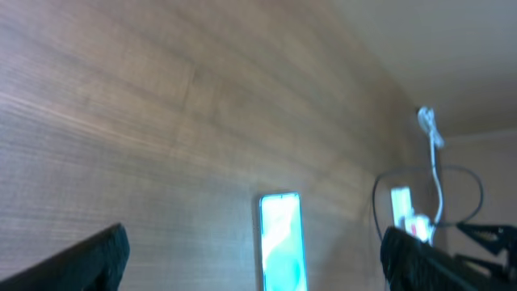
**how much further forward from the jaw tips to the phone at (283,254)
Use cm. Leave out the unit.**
15.1

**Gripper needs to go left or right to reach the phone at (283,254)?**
right

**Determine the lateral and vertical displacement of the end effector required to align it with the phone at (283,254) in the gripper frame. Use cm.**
2.9 to the right, then 17.9 down

